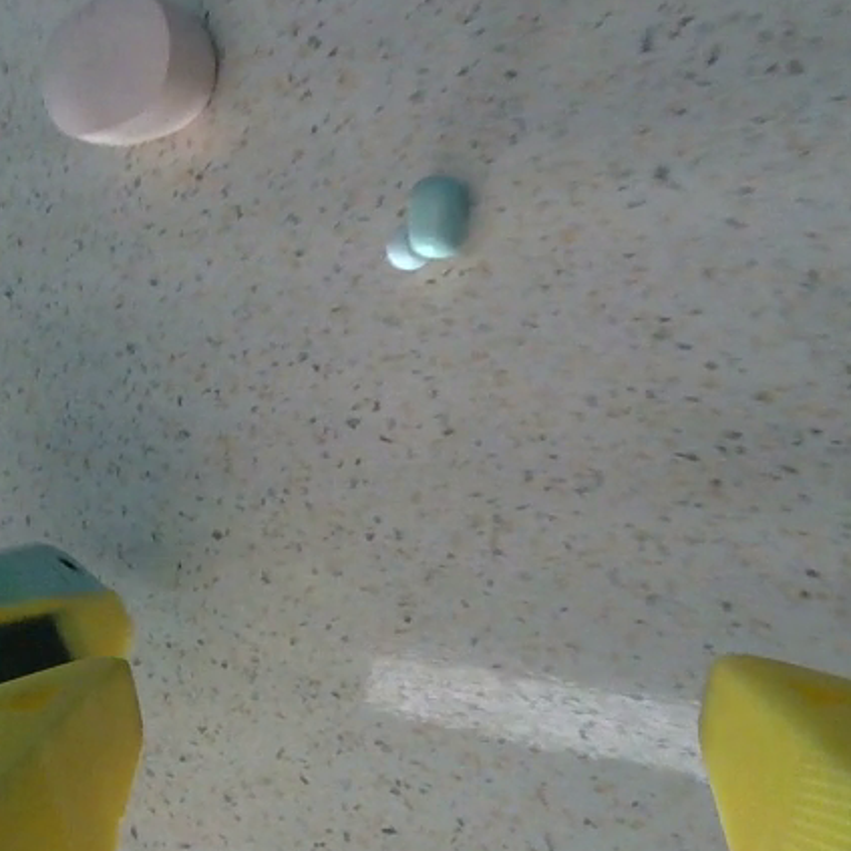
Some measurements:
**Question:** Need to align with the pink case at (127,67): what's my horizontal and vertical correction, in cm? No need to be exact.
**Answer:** left: 9 centimeters and up: 6 centimeters

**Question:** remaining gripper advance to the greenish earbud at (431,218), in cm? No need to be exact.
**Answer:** about 14 centimeters

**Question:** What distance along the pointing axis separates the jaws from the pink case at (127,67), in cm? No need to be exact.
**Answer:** about 19 centimeters

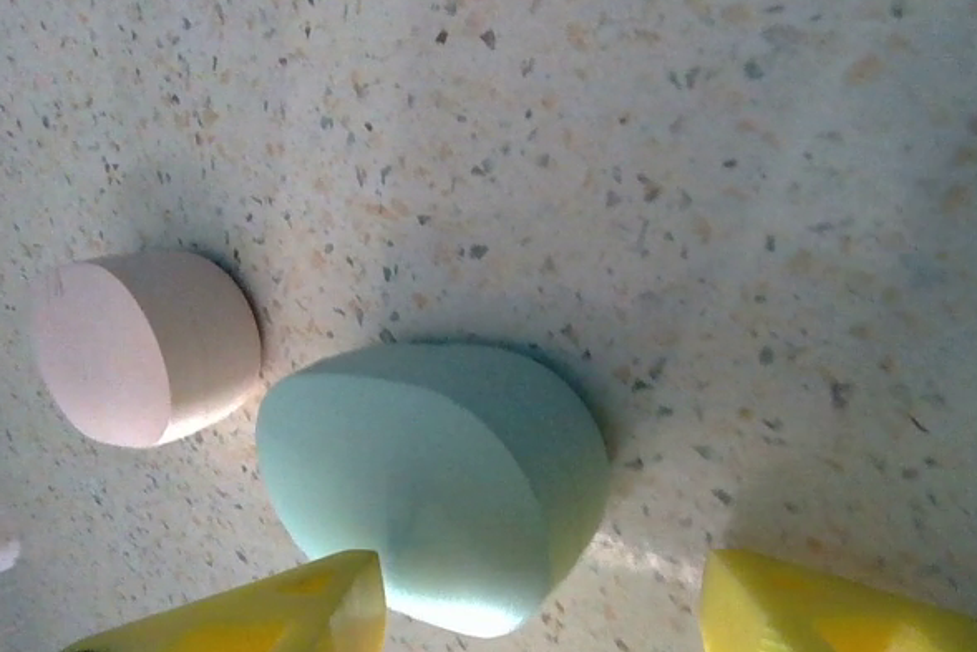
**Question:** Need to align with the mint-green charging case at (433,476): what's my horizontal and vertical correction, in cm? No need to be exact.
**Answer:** left: 1 centimeter and up: 2 centimeters

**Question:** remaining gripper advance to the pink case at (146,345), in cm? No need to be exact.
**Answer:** about 4 centimeters

